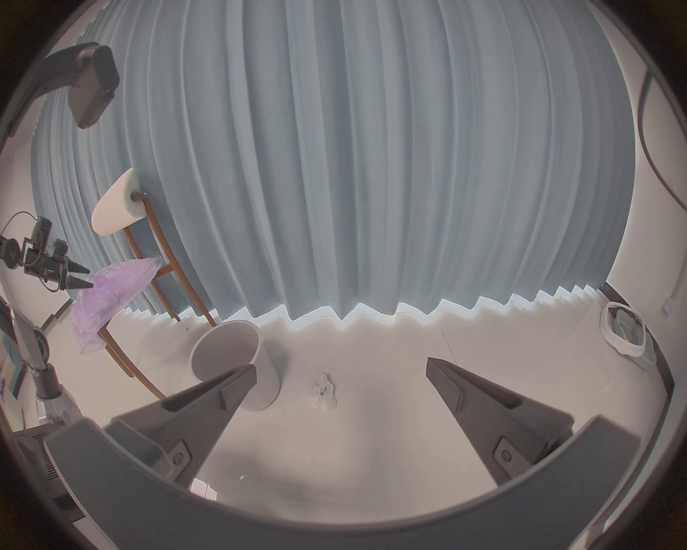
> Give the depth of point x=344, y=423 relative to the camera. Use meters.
approx. 0.495 m
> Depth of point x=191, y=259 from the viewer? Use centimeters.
approx. 72.9 cm
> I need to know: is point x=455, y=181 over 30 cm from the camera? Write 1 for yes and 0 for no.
1
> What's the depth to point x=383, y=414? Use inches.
approx. 20.1 in
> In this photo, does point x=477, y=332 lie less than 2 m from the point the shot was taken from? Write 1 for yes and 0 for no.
1
